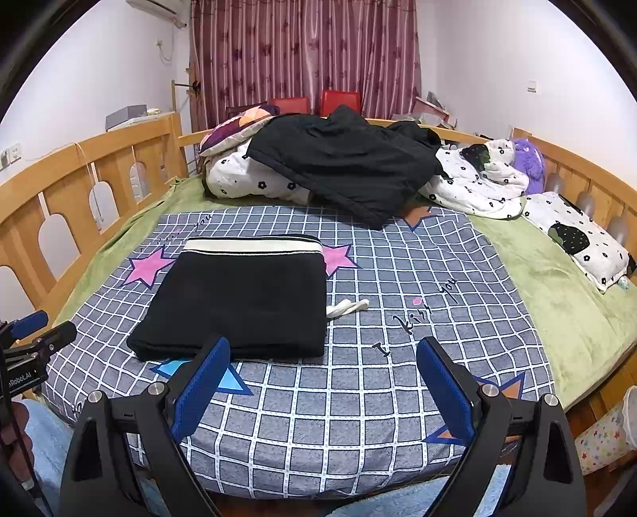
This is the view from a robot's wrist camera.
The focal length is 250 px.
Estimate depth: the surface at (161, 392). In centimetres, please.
6.5 centimeters
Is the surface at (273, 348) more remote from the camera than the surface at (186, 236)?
no
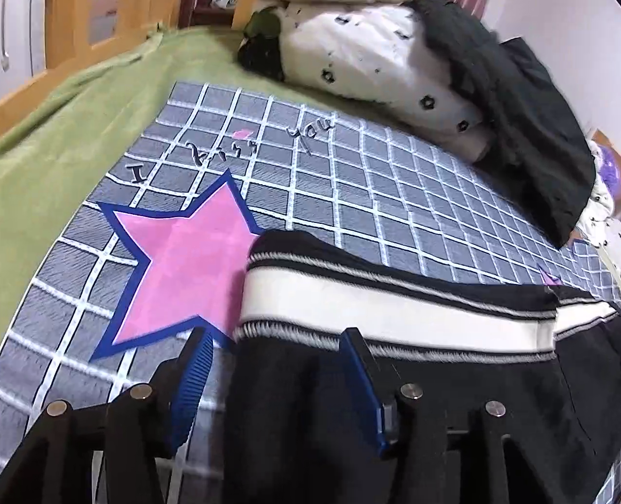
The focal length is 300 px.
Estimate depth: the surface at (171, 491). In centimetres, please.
9.9 centimeters
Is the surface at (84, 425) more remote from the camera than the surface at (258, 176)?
no
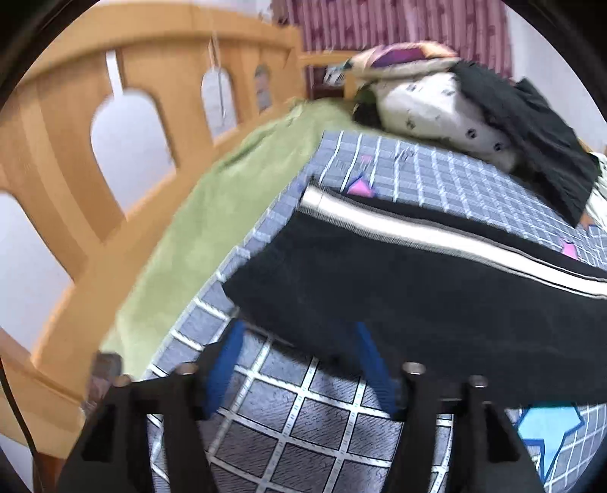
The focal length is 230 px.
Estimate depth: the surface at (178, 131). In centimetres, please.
30.8 centimeters
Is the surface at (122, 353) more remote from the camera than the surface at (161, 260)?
no
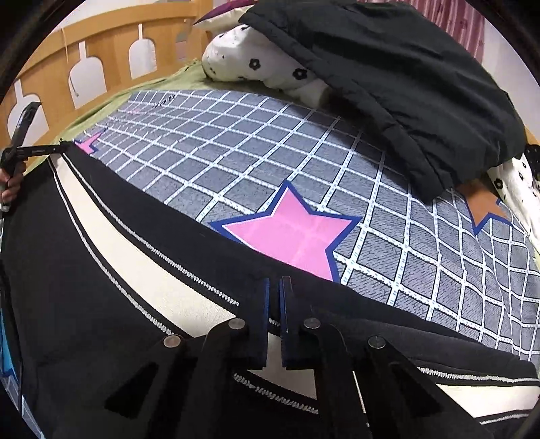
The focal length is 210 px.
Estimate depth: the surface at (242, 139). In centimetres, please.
25.1 centimeters
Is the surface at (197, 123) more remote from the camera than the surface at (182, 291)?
yes
